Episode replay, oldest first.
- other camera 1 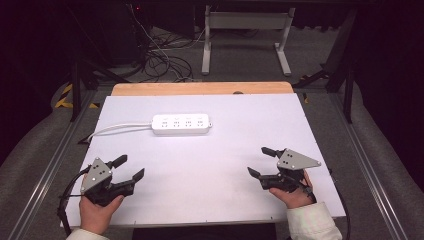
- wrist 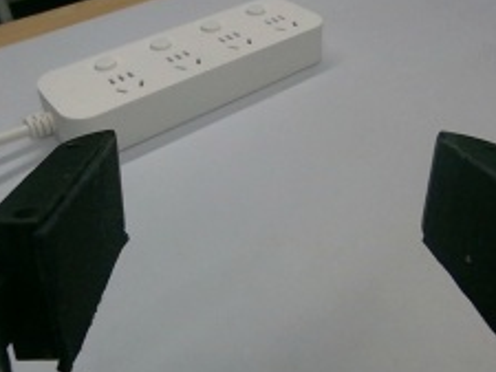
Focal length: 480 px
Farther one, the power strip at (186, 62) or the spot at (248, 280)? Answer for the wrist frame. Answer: power strip at (186, 62)
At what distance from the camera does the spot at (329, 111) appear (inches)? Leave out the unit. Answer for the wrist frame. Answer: 12.8
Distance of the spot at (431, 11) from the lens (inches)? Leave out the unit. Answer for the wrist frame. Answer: 17.2
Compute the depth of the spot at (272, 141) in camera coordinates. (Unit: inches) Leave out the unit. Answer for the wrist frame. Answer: 11.8
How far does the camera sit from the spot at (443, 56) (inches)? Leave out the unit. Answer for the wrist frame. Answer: 14.8
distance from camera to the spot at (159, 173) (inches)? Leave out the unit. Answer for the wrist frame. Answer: 11.0
